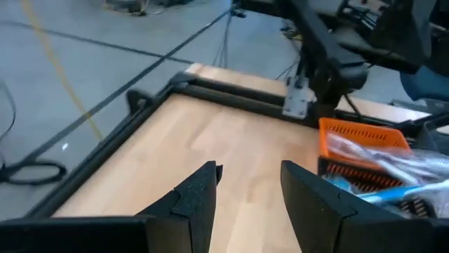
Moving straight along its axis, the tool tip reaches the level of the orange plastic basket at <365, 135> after 12.4 inches.
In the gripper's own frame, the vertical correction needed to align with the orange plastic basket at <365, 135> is 4.2 inches down.
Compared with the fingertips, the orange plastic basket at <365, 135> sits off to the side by 10.3 inches right.
